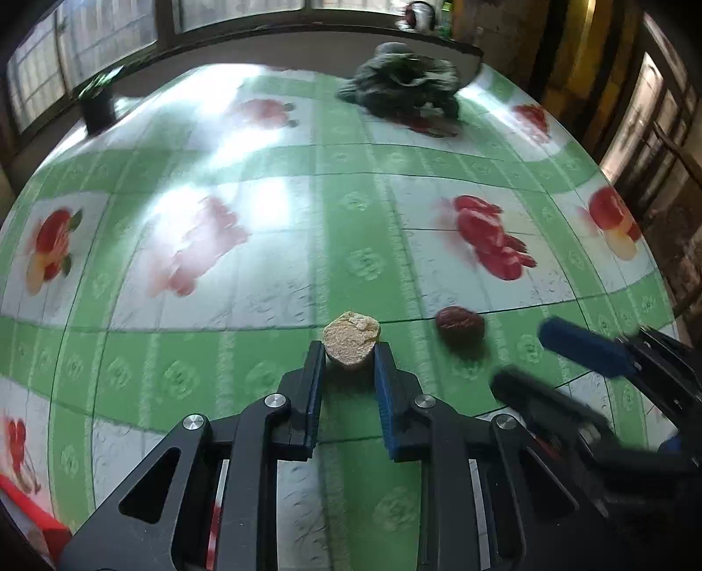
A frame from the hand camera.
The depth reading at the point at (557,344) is 10.4 cm.
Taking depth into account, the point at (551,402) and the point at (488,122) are 42.0 cm apart.
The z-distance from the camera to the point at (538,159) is 26.5 cm.
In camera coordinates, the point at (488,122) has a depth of 32.4 cm.
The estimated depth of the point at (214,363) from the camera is 12.4 cm.
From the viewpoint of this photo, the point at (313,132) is 26.0 cm away.
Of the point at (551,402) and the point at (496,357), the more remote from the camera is the point at (496,357).
